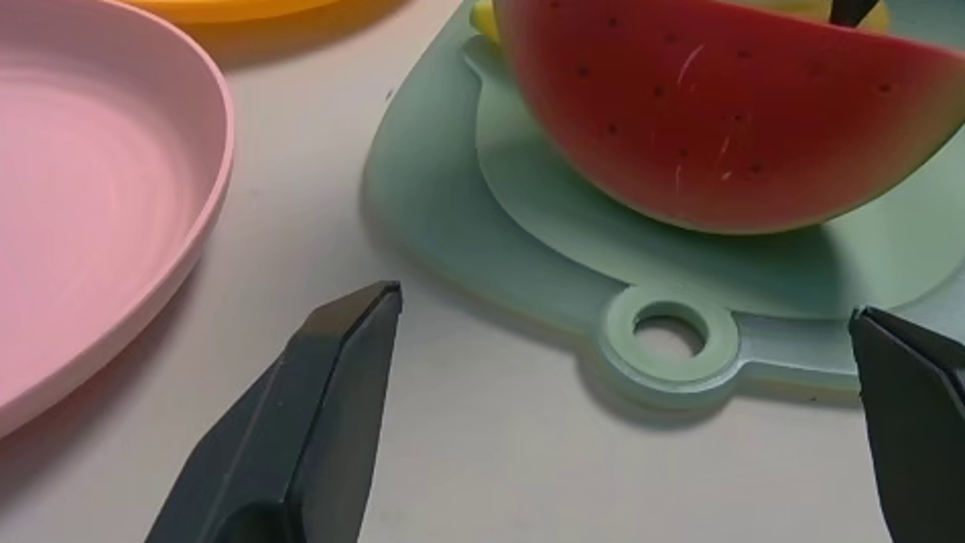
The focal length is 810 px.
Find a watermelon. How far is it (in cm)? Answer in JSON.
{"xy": [724, 116], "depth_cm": 21.2}
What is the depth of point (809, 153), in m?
0.21
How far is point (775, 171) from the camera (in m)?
0.21
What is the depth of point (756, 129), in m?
0.21
